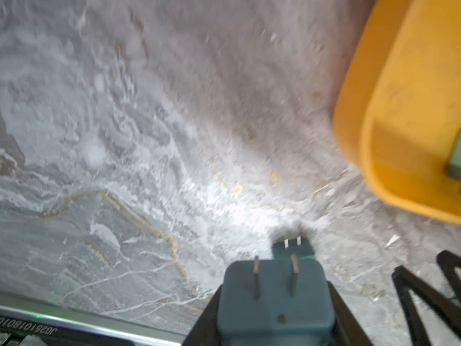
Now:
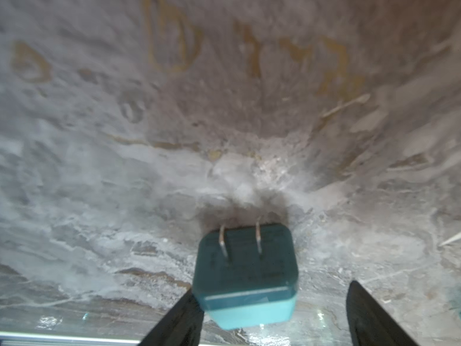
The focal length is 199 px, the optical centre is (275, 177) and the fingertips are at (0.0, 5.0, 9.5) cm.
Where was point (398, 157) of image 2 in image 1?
[345, 203]
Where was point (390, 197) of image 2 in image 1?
[348, 220]
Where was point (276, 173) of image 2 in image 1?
[301, 213]
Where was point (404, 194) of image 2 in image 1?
[354, 218]
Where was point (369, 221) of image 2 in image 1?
[343, 233]
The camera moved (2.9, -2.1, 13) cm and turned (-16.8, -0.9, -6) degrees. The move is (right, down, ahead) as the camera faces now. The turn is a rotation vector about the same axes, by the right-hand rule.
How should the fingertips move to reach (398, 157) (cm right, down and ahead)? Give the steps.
In image 1: (345, 203)
Lens distortion: small
With the camera's turn undone = (345, 203) rotated by (16.8, 0.9, 6) degrees = (348, 152)
Shift in x = 348 - 398 = -50 px
Pixels from centre = 348 - 275 = 73 px
Depth = (focal length * move right - pixels from centre * move ahead) / shift = (199 * 2.9 - 73 * 13) / (-50) = (577.1 - 949) / (-50) = -371.9 / (-50) = 7.4 cm
Right of the camera = (x - centre x) * depth / focal length = (398 - 275) * 7.4 / 199 = 4.6 cm
Down from the camera = (y - centre y) * depth / focal length = (157 - 177) * 7.4 / 199 = -0.7 cm
Offset = (right, down, depth) - fingertips = (4.6, -0.7, 7.4) - (0.0, 5.0, 9.5) = (4.6, -5.7, -2.1) cm
Between the fingers? no
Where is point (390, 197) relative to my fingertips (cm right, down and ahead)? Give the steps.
In image 1: (348, 220)
Lens distortion: small
With the camera's turn undone = (348, 220) rotated by (16.8, 0.9, 6) degrees = (348, 169)
Shift in x = 348 - 390 = -42 px
Pixels from centre = 348 - 275 = 73 px
Depth = (focal length * move right - pixels from centre * move ahead) / shift = (199 * 2.9 - 73 * 13) / (-42) = (577.1 - 949) / (-42) = -371.9 / (-42) = 8.9 cm
Right of the camera = (x - centre x) * depth / focal length = (390 - 275) * 8.9 / 199 = 5.1 cm
Down from the camera = (y - centre y) * depth / focal length = (197 - 177) * 8.9 / 199 = 0.9 cm
Offset = (right, down, depth) - fingertips = (5.1, 0.9, 8.9) - (0.0, 5.0, 9.5) = (5.1, -4.1, -0.6) cm
Between the fingers? no
